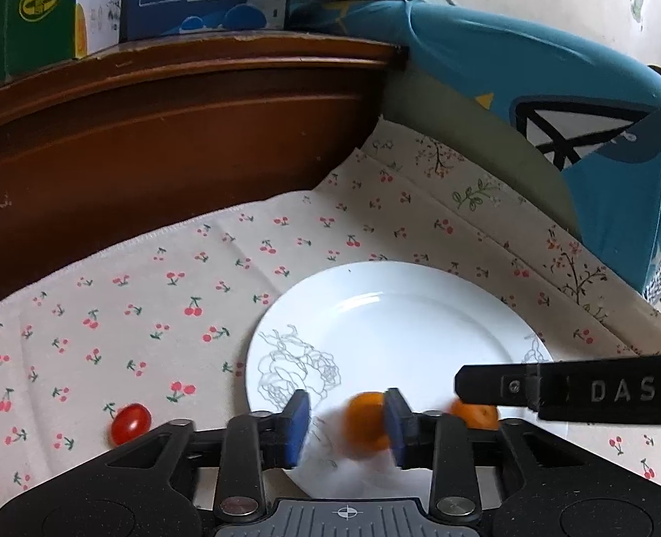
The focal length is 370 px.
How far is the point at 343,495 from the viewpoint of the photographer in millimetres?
151

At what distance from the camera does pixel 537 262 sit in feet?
0.89

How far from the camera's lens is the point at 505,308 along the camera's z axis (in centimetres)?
26.2

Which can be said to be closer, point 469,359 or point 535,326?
point 469,359

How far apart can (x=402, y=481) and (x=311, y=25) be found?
564mm

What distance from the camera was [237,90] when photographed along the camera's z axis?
296 mm

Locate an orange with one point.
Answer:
[367, 427]

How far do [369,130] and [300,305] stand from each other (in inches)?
9.64

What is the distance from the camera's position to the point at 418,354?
234 mm

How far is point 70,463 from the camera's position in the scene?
0.14m

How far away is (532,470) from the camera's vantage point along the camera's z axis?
0.183 ft

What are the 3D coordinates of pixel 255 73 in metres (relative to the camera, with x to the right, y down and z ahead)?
(-0.068, -0.175, 0.293)

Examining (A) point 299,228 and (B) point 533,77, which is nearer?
(B) point 533,77

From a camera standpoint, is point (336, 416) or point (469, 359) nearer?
point (336, 416)

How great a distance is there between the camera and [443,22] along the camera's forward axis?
0.947ft

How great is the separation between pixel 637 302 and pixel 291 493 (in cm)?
27.4

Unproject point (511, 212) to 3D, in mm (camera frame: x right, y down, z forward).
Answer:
(149, -49, 279)

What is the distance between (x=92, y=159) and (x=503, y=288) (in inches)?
14.50
